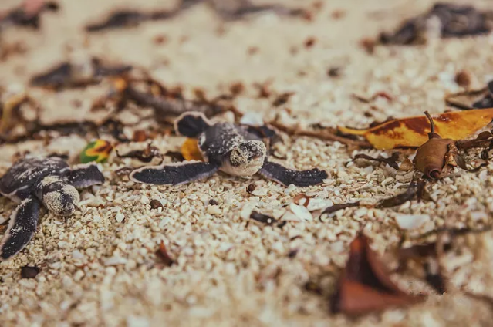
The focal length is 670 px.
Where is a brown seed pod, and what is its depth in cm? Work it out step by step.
Pixel: (432, 153)
Edge pixels: (428, 176), (429, 113)
Span in pixels = sqrt((429 - 428)^2 + (176 - 113)^2) = 63 px
Real span ≈ 2.6 cm
Distance = focal length * real span / span in pixels = 670 * 2.6 / 63 = 27.7 cm
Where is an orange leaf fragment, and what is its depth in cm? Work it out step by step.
Pixel: (366, 284)
Edge pixels: (350, 245), (384, 308)
Span in pixels = sqrt((384 - 350)^2 + (308 - 245)^2) = 72 px
Real span ≈ 2.5 cm
Distance = focal length * real span / span in pixels = 670 * 2.5 / 72 = 23.3 cm
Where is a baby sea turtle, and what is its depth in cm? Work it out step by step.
Pixel: (224, 156)
Edge pixels: (133, 171), (325, 173)
Span in pixels = sqrt((325 - 133)^2 + (173 - 171)^2) = 192 px
Real span ≈ 8.5 cm
Distance = focal length * real span / span in pixels = 670 * 8.5 / 192 = 29.7 cm
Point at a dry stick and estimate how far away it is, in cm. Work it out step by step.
Pixel: (319, 135)
Edge pixels: (268, 123), (371, 146)
Span in pixels = sqrt((371 - 268)^2 + (146 - 123)^2) = 106 px
Real span ≈ 5.1 cm
Distance = focal length * real span / span in pixels = 670 * 5.1 / 106 = 32.2 cm
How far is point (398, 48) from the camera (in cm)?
40.1
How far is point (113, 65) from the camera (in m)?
0.418
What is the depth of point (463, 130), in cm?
29.5
